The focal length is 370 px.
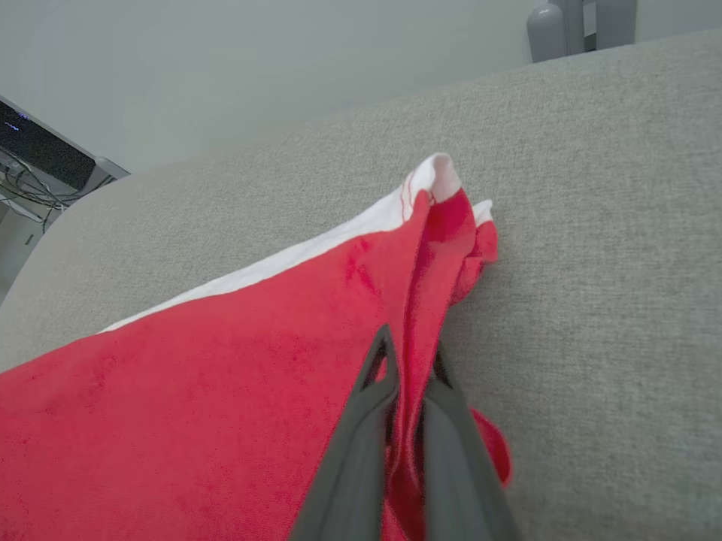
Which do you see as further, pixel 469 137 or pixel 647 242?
pixel 469 137

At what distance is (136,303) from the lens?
27.5 centimetres

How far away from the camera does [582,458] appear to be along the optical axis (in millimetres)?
99

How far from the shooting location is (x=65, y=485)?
17.6 centimetres

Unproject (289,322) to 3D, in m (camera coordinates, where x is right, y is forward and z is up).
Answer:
(-0.031, 0.162, -0.023)

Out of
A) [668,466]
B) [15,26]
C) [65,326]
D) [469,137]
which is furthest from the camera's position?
[15,26]

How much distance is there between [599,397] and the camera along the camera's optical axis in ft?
0.34

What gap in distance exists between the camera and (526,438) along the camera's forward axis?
10.9cm

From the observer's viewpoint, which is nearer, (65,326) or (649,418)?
(649,418)

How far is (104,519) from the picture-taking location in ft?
0.51

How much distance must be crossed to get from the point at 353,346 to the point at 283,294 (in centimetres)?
5.0

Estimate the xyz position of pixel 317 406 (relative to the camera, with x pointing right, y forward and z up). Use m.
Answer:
(-0.016, 0.137, -0.051)

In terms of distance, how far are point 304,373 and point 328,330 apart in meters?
0.02

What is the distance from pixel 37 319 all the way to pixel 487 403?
41.5 centimetres

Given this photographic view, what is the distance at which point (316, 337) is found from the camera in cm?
15.1

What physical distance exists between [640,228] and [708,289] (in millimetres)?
31

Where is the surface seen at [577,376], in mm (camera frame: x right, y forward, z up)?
(70, 110, -34)

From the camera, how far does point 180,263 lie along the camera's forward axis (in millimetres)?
272

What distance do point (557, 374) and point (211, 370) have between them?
0.14 metres

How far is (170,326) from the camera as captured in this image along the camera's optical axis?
19.5 centimetres

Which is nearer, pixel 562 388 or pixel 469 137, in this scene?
pixel 562 388

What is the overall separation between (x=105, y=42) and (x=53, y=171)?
0.94m

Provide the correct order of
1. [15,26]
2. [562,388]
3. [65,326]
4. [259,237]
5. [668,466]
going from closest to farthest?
[668,466]
[562,388]
[259,237]
[65,326]
[15,26]
